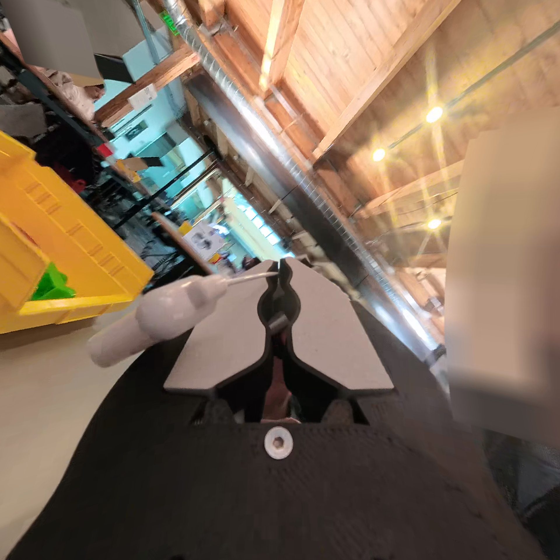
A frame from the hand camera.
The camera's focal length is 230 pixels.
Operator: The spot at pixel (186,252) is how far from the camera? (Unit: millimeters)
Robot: Roughly 1628 mm.
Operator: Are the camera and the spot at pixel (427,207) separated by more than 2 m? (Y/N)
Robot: Y.
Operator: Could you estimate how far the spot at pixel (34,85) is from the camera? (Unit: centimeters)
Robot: Roughly 154.2 cm.
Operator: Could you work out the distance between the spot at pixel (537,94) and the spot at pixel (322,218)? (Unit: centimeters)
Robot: Roughly 291.9 cm.
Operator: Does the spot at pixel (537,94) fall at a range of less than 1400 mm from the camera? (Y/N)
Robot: N.
